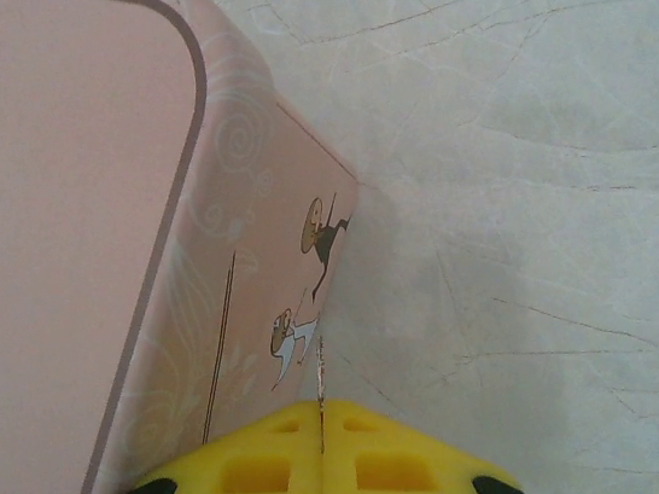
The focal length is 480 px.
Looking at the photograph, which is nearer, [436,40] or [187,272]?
[187,272]

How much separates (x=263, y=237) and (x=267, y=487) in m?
0.04

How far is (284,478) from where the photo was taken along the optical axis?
0.07 metres

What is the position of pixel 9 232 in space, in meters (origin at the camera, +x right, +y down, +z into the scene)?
(-0.046, -0.002, 0.066)

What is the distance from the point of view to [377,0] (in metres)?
0.14

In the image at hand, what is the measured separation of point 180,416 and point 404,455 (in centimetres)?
3.4

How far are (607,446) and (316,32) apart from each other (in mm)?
139

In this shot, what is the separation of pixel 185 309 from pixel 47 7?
0.05m

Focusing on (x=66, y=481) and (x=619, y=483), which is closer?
(x=66, y=481)

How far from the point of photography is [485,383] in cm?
12.7

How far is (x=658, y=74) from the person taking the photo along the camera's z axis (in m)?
0.12

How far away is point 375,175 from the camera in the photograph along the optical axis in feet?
0.45

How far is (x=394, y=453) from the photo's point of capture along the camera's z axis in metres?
0.07

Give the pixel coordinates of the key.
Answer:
[321, 372]

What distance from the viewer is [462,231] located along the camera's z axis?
0.13 meters

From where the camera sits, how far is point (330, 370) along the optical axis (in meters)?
0.14

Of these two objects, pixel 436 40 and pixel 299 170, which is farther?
pixel 436 40

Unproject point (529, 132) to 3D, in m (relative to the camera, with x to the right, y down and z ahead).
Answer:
(0.053, -0.031, 0.128)
